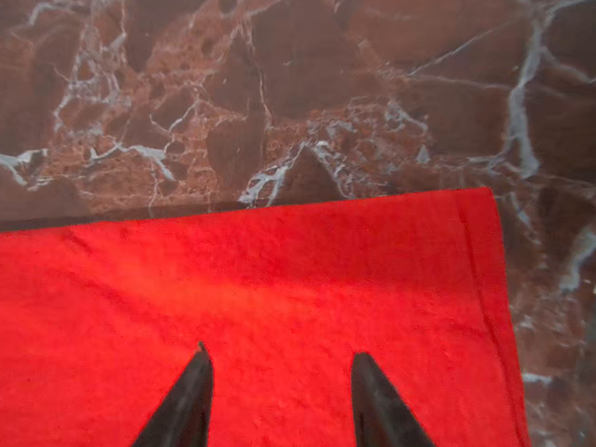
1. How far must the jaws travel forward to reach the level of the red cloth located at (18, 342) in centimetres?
5.6 cm from the fingertips.
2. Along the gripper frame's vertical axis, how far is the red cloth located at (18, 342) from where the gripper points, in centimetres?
You'd move 6.0 cm down.
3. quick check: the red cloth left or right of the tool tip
I'd say left.
